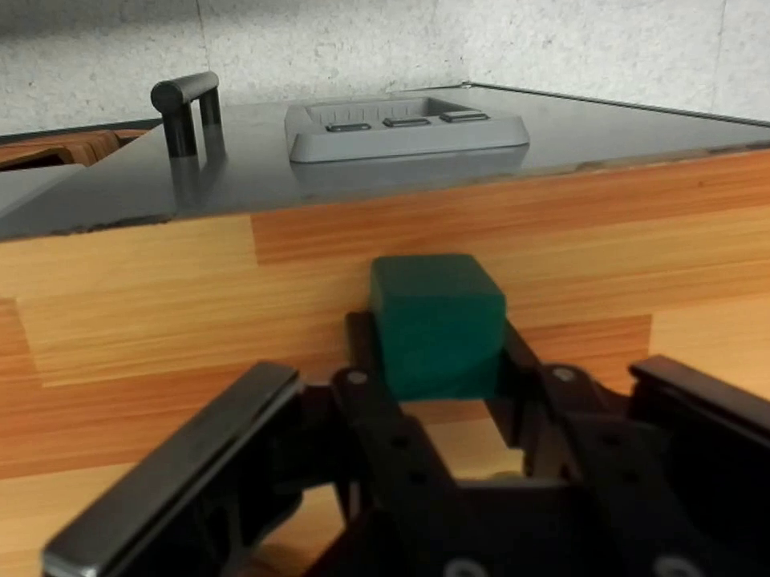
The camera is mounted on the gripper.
Estimate depth: the green block.
[A] 14 centimetres [B] 22 centimetres
Answer: A
need width of the green block
[A] 5 centimetres [B] 8 centimetres [C] 3 centimetres
Answer: C
